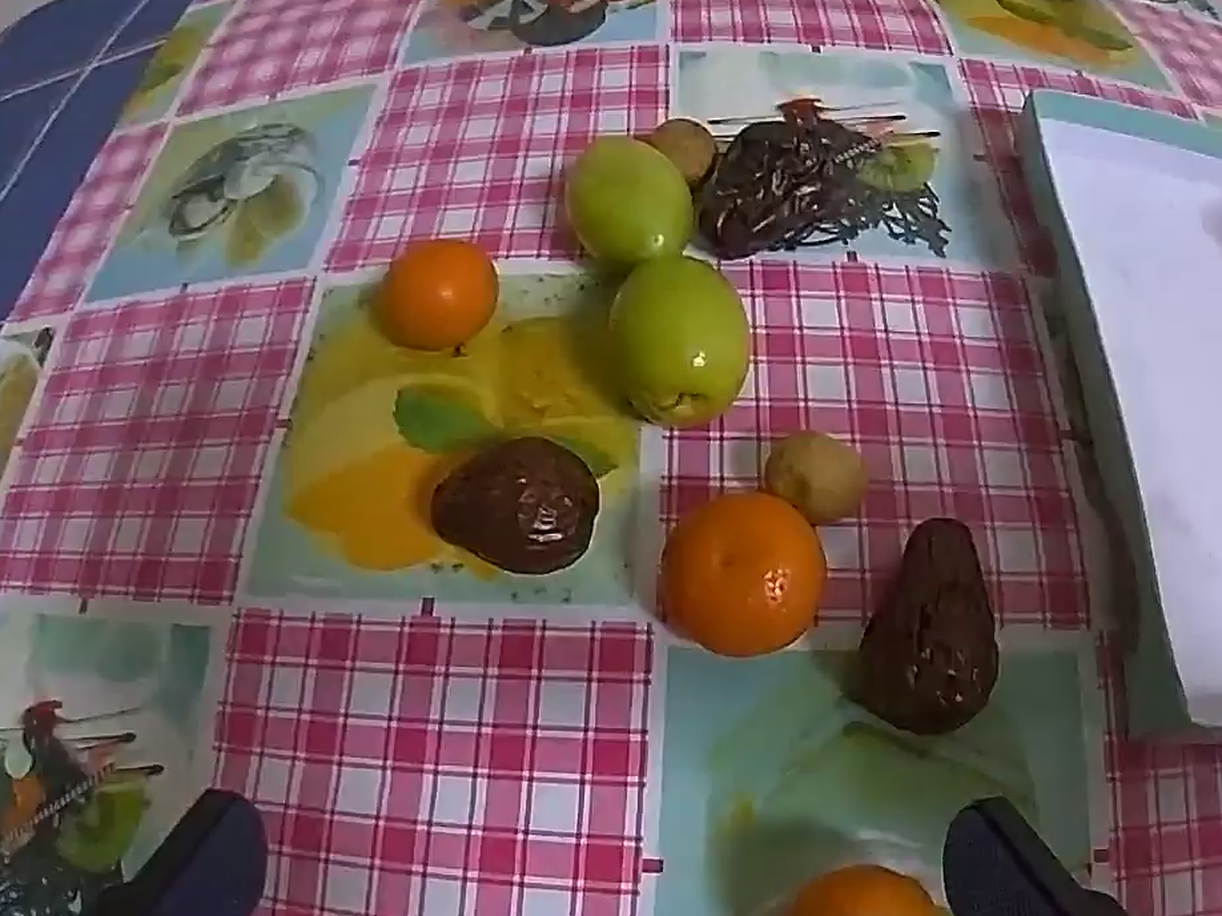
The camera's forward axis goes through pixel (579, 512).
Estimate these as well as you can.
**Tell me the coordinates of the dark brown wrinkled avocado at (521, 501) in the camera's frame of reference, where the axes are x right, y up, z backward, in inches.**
(-0.7, 0.5, -7.3)

